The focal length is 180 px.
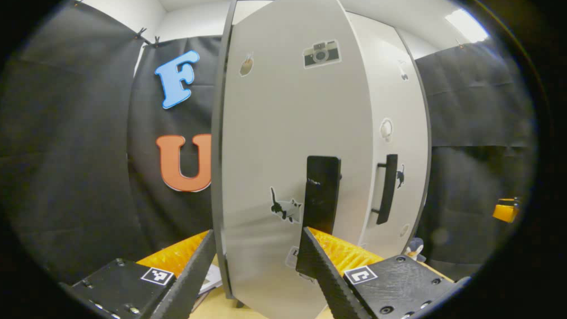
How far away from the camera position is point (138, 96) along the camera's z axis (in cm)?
66.7

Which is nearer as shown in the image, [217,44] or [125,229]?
[125,229]

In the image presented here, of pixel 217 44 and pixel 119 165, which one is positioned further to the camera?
pixel 217 44

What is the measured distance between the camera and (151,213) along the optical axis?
723 millimetres

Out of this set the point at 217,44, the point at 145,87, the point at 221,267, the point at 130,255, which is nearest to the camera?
the point at 221,267

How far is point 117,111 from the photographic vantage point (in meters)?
0.549

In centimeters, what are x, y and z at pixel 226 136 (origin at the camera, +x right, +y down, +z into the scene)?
(-10.4, -4.8, 31.3)

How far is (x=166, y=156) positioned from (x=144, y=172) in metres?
0.162

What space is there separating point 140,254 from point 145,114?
88.0 centimetres

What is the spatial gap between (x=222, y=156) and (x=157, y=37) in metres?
1.190

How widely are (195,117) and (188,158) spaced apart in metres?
0.240

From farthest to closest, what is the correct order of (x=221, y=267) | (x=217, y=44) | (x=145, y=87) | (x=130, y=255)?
(x=217, y=44) → (x=145, y=87) → (x=130, y=255) → (x=221, y=267)

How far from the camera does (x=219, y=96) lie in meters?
0.311

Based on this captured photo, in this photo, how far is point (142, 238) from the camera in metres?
0.654

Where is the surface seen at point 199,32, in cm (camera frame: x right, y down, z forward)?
(-52.5, -95.4, 79.8)

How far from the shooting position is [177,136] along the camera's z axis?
2.548ft

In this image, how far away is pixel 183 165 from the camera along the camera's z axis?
79.8 cm

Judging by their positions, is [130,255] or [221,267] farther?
[130,255]

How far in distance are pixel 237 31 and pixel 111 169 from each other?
81.4cm

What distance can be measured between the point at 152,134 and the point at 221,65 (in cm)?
68.5

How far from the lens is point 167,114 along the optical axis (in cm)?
75.3

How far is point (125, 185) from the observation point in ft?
1.998

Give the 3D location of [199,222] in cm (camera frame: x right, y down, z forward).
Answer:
(-44.4, 39.9, 84.2)
